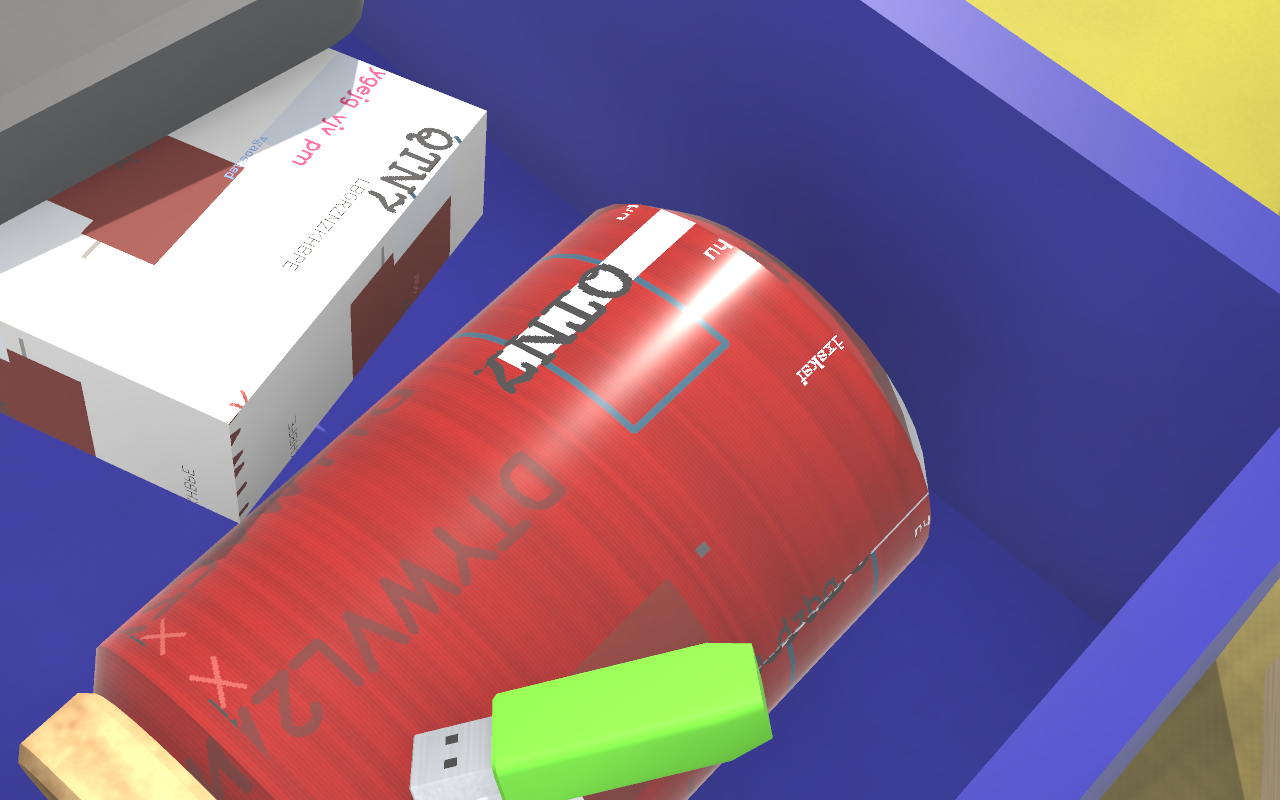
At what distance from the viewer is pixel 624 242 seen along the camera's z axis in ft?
1.039

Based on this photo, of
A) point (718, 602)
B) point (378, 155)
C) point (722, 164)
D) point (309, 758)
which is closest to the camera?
point (309, 758)

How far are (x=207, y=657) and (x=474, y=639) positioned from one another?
0.038m

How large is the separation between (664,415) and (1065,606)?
0.115m

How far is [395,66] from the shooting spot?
1.411 feet

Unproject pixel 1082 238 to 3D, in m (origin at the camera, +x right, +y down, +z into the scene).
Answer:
(0.067, -0.024, 0.291)

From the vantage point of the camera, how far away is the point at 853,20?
0.971ft

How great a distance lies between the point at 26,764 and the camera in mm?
285

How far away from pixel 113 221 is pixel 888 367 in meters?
0.142

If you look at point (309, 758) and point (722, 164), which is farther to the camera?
point (722, 164)

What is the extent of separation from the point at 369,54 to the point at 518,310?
0.139m

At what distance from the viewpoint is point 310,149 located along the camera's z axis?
0.325 m

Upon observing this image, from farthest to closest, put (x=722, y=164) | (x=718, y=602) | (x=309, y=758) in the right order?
(x=722, y=164), (x=718, y=602), (x=309, y=758)

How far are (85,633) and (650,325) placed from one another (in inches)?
5.30

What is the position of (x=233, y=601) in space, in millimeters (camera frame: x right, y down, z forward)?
(-60, 30, 284)

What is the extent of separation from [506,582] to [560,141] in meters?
0.139

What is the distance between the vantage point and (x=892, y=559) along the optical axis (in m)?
0.322

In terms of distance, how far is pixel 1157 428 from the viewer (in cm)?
31.1

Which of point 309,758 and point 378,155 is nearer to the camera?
point 309,758

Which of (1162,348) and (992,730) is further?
(992,730)

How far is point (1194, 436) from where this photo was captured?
30.5 centimetres

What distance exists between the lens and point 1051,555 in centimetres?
36.5

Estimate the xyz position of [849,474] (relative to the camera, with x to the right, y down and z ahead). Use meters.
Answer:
(0.033, 0.012, 0.306)
